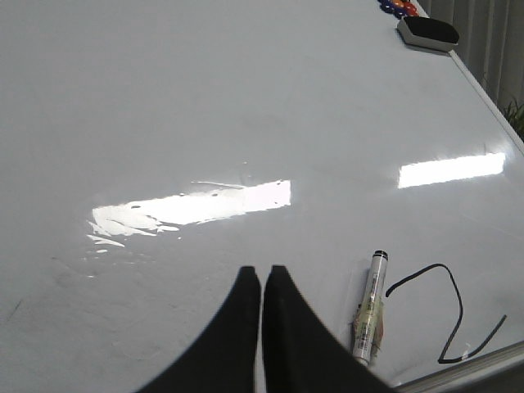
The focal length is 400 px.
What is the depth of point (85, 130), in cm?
39.6
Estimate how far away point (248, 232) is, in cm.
39.8
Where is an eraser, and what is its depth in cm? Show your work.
Pixel: (428, 30)
Edges: (396, 27), (459, 39)
Span in pixels = √((459 - 396)² + (39 - 27)²) = 64 px
Physical span ≈ 12.1 cm
Distance from the camera = focal length × physical span / span in pixels = 400 × 12.1 / 64 = 75.6 cm
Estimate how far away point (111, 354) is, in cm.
30.3
